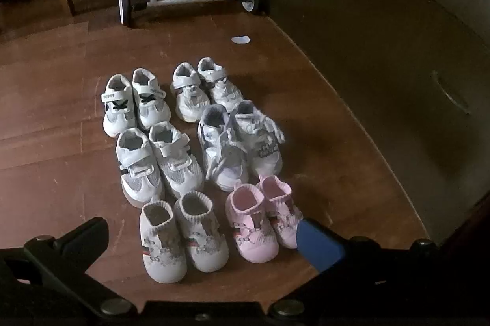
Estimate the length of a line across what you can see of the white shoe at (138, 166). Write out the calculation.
Physical size: about 6.5 cm
Endpoints: (120, 172), (156, 162)
Size in the image = sqrt((156 - 120)^2 + (172 - 162)^2) = 37 px
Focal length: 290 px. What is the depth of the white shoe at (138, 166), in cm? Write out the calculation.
Distance from the camera = focal length * physical size / size in the image = 290 * 6.5 / 37 = 50.9 cm
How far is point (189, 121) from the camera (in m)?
0.59
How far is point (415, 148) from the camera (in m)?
0.49
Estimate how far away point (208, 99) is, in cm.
63.0
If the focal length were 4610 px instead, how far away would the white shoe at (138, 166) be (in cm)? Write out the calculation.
Distance from the camera = focal length * physical size / size in the image = 4610 * 6.5 / 37 = 809.9 cm
